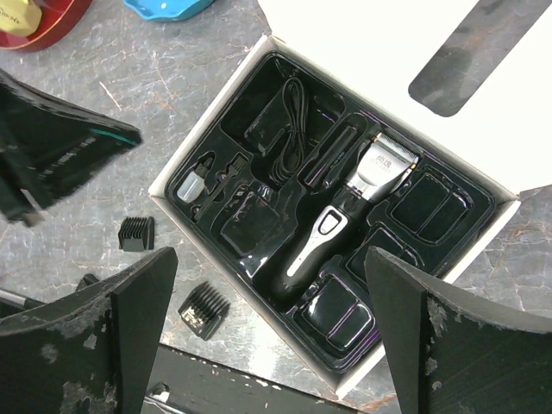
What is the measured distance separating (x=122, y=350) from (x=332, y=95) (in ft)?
0.956

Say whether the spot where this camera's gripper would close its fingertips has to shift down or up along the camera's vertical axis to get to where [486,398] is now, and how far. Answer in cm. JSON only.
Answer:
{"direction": "down", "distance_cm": 1.8}

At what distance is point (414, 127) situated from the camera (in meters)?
0.274

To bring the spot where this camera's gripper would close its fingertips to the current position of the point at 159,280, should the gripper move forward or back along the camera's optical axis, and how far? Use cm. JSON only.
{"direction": "back", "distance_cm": 1.9}

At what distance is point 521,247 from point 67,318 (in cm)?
33.4

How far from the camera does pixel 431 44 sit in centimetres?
27.5

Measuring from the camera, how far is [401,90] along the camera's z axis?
0.919 ft

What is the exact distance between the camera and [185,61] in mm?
444

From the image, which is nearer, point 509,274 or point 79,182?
point 79,182

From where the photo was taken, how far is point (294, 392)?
0.340 meters

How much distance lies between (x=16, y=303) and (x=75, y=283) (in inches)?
4.68

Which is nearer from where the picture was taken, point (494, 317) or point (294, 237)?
point (494, 317)

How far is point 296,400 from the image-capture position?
1.109 feet

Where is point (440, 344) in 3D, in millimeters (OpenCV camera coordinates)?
(42, 34, 84)

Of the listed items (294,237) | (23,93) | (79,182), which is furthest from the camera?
(294,237)

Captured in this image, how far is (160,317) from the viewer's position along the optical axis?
0.425 feet

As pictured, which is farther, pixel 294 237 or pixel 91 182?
pixel 91 182

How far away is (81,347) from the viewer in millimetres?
77

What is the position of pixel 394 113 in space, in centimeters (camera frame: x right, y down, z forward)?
(10.0, -7.9, 28.1)

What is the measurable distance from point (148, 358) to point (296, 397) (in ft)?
0.882

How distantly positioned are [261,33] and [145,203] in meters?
0.259

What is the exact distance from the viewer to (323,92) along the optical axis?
1.092ft

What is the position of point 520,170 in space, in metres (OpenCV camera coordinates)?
(0.179, -0.027, 0.243)

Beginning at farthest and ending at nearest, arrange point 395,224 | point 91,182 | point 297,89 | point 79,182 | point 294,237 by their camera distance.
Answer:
point 91,182, point 297,89, point 294,237, point 395,224, point 79,182

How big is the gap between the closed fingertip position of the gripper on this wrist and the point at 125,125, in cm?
16.5

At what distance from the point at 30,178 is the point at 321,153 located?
0.222 metres

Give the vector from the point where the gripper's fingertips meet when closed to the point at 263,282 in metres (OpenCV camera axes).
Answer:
(-0.009, 0.049, 0.168)
